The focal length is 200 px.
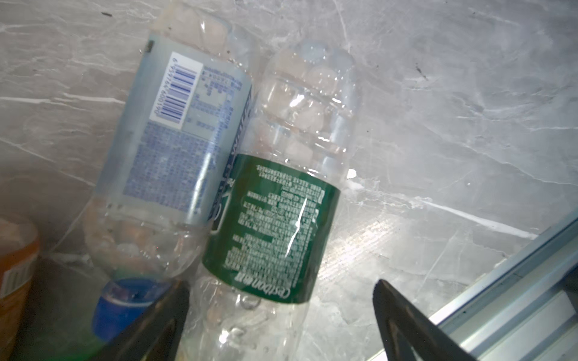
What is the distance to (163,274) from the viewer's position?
94 mm

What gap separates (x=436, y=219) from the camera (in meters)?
0.166

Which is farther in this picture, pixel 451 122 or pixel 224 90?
pixel 451 122

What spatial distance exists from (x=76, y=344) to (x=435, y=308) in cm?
25.9

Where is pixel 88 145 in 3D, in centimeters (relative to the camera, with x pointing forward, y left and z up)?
(14.2, 13.6, 2.1)

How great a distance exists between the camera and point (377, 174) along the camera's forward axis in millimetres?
163

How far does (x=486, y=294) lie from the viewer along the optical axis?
0.168 m

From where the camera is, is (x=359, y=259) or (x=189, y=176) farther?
(x=359, y=259)

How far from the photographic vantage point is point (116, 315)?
0.098 meters

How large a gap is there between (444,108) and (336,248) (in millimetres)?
146

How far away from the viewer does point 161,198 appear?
0.092 m

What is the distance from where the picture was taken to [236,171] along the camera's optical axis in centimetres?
9.8

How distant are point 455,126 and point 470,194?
5.5 cm

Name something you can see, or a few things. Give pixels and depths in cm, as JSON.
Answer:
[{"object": "blue-labelled bottle", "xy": [175, 140], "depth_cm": 9.5}, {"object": "green-labelled bottle", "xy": [281, 212], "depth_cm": 9.0}]

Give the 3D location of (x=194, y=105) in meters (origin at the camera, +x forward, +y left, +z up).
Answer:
(0.097, 0.042, 0.032)

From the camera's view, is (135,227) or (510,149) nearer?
(135,227)

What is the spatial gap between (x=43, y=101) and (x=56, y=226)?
82 millimetres

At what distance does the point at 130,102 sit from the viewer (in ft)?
0.314
